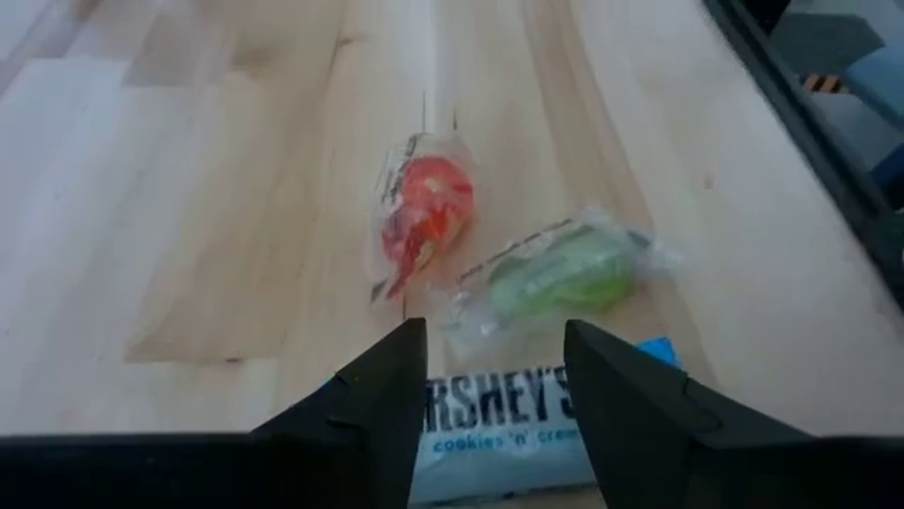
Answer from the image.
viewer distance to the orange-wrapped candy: 14.0 cm.
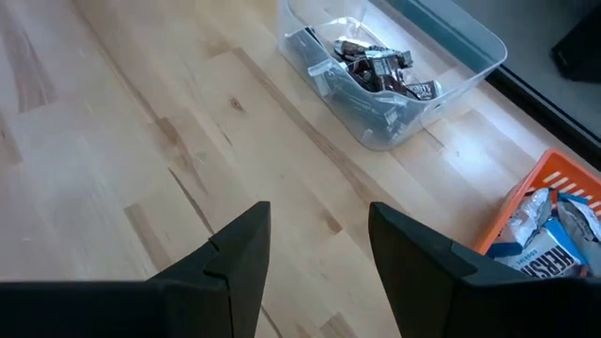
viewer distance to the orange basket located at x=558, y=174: 25.0 cm.
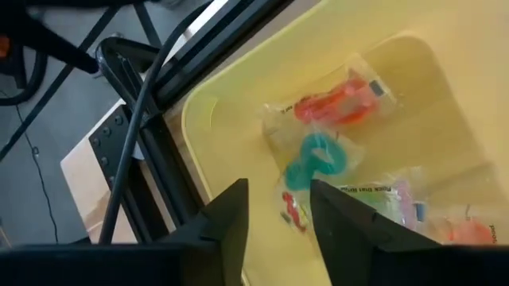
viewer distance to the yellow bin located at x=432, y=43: 13.0 cm.
